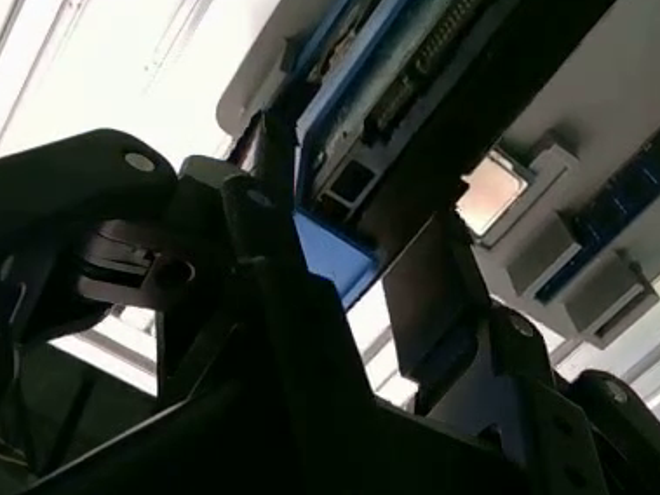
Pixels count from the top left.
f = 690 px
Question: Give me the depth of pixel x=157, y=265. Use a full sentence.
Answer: Pixel x=157, y=265 is at a depth of 103 millimetres.

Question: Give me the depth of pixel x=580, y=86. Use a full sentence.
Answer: Pixel x=580, y=86 is at a depth of 275 millimetres.

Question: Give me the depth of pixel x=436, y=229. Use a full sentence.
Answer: Pixel x=436, y=229 is at a depth of 143 millimetres.

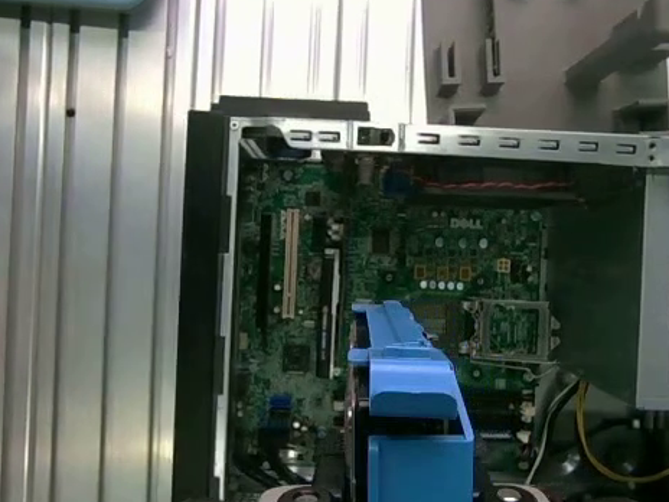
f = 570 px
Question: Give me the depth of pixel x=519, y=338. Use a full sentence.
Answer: Pixel x=519, y=338 is at a depth of 460 millimetres.

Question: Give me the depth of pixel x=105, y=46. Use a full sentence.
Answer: Pixel x=105, y=46 is at a depth of 480 millimetres.

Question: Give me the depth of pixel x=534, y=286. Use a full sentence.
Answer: Pixel x=534, y=286 is at a depth of 460 millimetres.

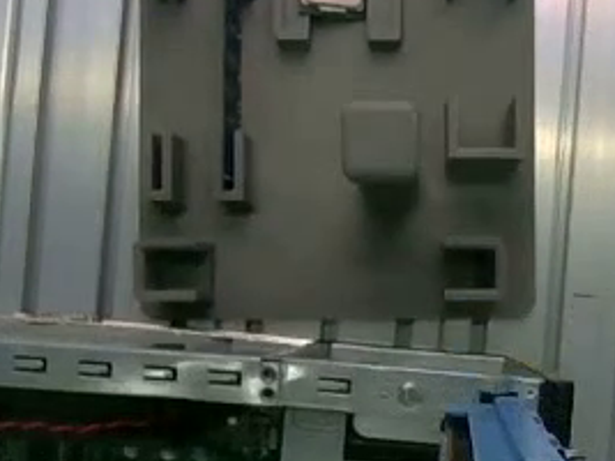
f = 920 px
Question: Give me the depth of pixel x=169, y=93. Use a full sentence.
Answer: Pixel x=169, y=93 is at a depth of 504 millimetres.

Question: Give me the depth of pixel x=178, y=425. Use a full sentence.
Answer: Pixel x=178, y=425 is at a depth of 348 millimetres.

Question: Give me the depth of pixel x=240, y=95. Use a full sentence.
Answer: Pixel x=240, y=95 is at a depth of 499 millimetres.

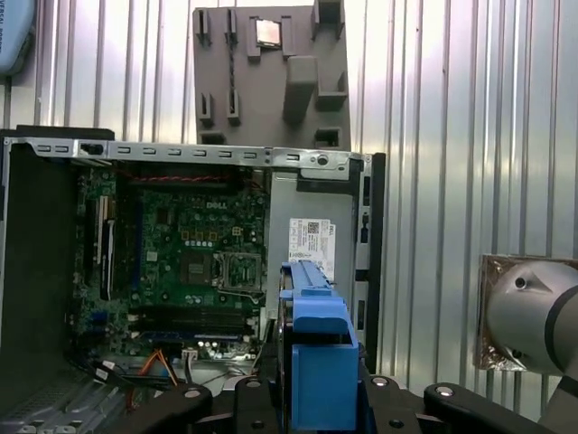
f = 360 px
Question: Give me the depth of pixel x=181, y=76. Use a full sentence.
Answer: Pixel x=181, y=76 is at a depth of 488 millimetres.

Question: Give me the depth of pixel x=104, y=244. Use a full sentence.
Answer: Pixel x=104, y=244 is at a depth of 396 millimetres.

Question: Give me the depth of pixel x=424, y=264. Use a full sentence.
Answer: Pixel x=424, y=264 is at a depth of 498 millimetres.

